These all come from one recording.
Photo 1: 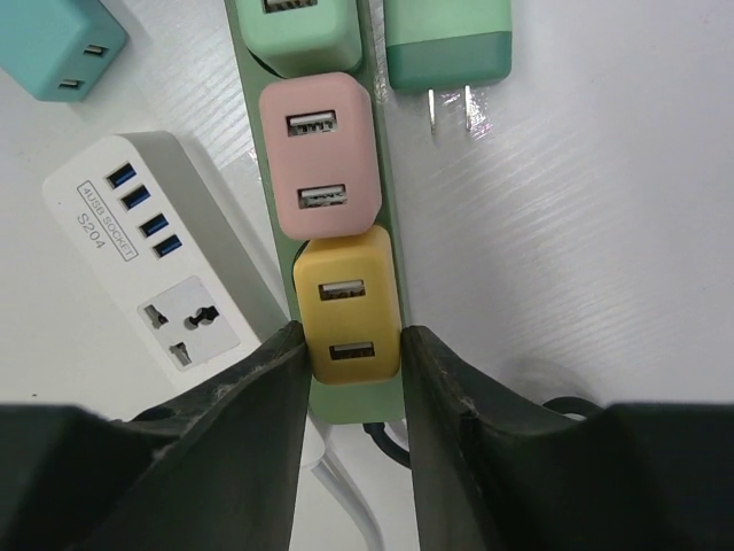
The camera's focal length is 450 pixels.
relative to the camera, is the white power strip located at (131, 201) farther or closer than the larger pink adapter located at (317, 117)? farther
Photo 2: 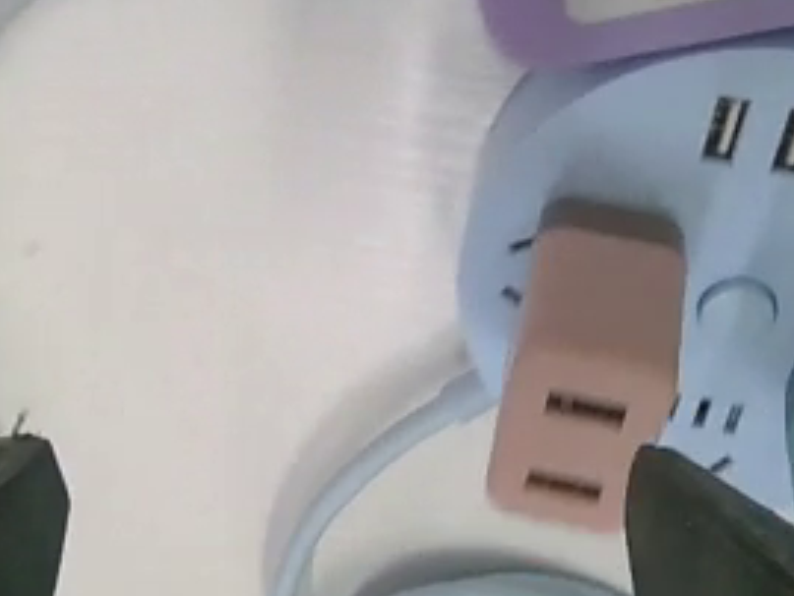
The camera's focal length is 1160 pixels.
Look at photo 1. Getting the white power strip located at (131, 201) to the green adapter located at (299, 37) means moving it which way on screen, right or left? right
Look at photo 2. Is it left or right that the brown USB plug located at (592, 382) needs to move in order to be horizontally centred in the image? left
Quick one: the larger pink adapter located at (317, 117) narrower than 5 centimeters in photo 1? yes
